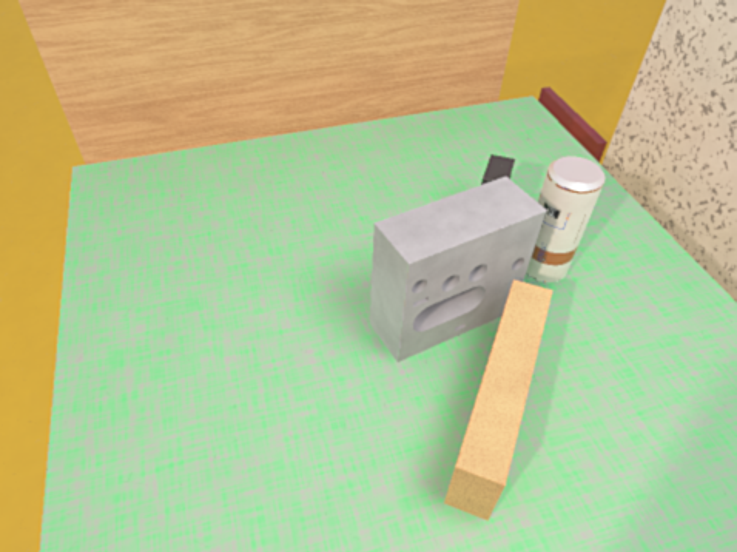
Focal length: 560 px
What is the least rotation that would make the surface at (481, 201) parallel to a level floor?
0°
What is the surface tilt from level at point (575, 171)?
0°
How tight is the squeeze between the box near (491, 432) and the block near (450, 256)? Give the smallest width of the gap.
0.008 m
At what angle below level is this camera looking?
46°
